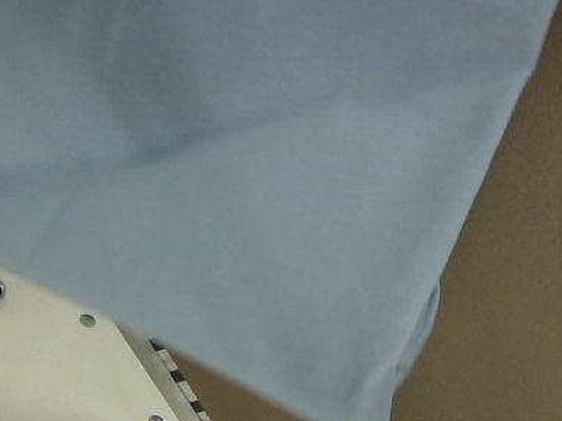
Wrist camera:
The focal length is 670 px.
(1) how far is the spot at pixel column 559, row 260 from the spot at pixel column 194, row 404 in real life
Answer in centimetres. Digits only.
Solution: 18.5
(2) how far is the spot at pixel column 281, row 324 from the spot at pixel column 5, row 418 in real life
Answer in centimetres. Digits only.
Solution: 18.1
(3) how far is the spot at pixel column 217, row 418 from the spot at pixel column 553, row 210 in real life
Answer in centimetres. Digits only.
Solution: 17.6
